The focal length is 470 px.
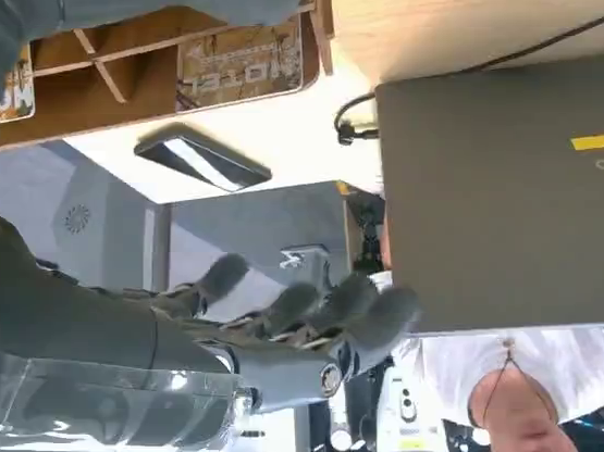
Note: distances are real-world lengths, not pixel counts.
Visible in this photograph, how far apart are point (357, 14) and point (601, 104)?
0.206 meters

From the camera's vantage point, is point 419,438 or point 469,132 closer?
point 469,132

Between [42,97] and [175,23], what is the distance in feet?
0.301

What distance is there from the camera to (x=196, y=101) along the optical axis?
192 millimetres

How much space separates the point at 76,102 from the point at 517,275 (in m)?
0.267

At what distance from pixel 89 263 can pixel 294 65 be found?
1382mm

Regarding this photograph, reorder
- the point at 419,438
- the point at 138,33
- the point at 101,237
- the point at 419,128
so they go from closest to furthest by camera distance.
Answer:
1. the point at 138,33
2. the point at 419,128
3. the point at 101,237
4. the point at 419,438

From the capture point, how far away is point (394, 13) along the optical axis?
35.8 centimetres

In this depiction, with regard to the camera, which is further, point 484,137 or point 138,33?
point 484,137

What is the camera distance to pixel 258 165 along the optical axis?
592 millimetres

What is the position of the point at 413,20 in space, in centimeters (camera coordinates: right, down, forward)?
(8.7, -16.2, 36.6)

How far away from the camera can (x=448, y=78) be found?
1.406 feet

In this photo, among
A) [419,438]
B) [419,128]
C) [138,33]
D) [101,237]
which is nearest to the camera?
[138,33]

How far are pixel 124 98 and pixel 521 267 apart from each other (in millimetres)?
247

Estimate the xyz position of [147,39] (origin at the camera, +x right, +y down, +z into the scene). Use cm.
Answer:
(-6.7, -8.1, 20.4)

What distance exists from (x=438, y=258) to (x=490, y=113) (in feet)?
0.506

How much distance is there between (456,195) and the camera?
33.8 centimetres

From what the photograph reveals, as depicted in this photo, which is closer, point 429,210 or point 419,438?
point 429,210

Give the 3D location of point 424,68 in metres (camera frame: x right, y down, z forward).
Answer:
(0.112, -0.143, 0.426)

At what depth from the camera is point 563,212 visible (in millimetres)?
310

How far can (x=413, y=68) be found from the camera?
0.425 m

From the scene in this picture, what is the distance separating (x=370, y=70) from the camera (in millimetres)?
425

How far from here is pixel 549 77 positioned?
15.80 inches
